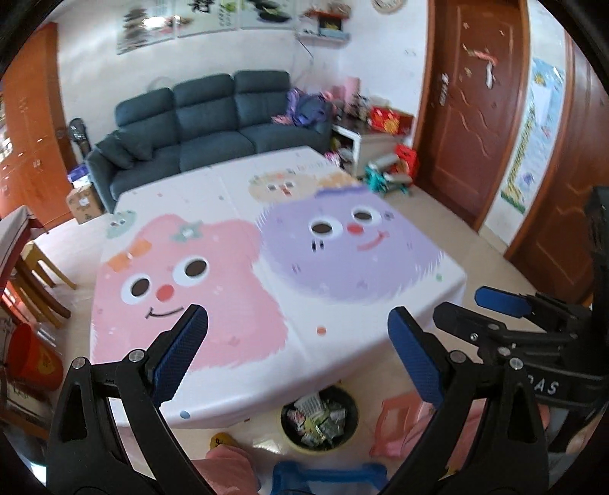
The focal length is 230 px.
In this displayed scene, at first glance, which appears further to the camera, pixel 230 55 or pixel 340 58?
pixel 340 58

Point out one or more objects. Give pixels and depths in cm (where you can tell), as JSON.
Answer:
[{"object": "dark sofa", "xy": [206, 122], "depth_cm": 188.5}, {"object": "round waste bin", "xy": [320, 421], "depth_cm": 64.8}, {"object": "blue stool", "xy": [327, 476]}, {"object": "table", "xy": [343, 366], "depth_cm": 30.3}]

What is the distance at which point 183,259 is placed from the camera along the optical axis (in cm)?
41.4

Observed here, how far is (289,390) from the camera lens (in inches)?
10.66

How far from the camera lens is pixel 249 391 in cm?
25.6

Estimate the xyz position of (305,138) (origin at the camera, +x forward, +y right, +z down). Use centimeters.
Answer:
(190.9, 3.6, -88.9)

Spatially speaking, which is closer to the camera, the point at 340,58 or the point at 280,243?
the point at 280,243

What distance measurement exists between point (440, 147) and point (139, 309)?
2548 mm

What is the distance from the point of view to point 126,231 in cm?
47.5

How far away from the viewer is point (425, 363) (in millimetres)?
74

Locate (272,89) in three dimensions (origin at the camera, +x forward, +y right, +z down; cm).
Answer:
(206.4, -29.9, -157.5)

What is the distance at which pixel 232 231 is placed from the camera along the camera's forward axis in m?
0.48

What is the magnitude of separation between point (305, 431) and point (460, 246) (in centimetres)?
164.3

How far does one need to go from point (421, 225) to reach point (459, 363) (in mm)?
1850

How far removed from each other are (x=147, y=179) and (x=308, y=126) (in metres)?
1.47

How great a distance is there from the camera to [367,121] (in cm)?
220.7

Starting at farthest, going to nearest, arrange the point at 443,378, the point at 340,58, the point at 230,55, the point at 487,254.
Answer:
the point at 340,58 → the point at 230,55 → the point at 487,254 → the point at 443,378

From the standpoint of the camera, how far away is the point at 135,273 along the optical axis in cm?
38.3
